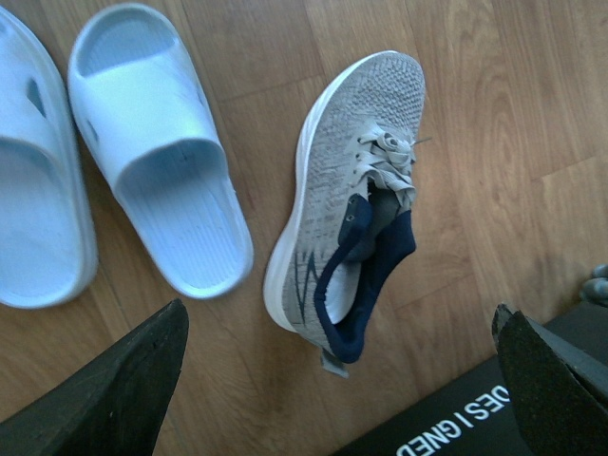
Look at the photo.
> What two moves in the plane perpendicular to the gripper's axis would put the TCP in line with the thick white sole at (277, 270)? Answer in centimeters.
left 3.1 cm, down 12.2 cm
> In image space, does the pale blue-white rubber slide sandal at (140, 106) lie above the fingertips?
yes
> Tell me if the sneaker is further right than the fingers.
yes
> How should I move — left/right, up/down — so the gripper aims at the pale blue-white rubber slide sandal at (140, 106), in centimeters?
left 12.3 cm, up 1.4 cm
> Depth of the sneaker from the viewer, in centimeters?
26.1 cm
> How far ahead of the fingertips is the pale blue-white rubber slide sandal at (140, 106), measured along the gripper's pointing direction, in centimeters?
19.4 cm
